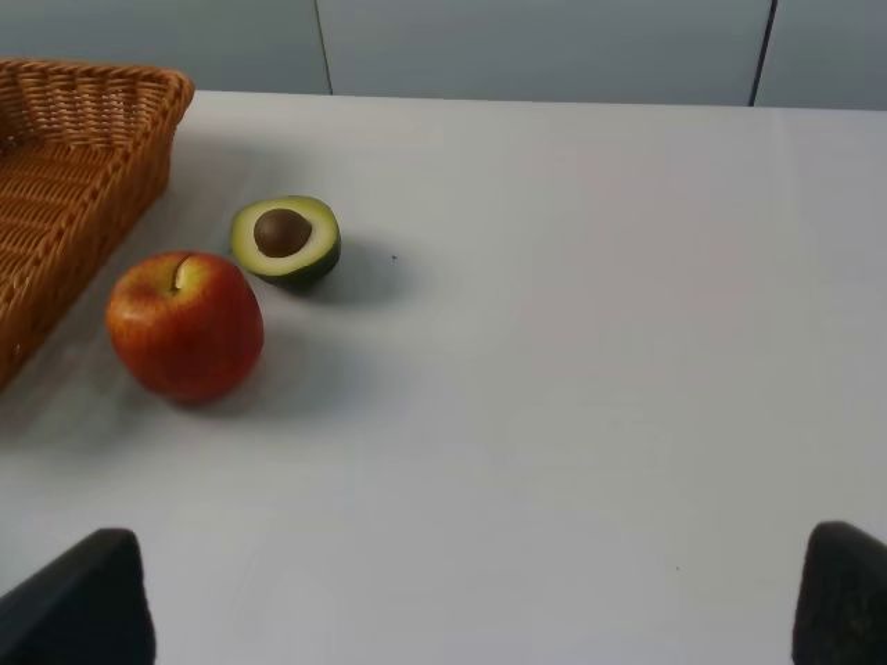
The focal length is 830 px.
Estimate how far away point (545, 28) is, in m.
0.692
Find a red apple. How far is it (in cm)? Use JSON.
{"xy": [186, 324], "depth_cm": 42.7}
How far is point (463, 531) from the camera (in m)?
0.412
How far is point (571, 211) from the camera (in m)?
0.562
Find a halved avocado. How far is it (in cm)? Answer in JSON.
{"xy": [286, 238], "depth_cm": 49.8}
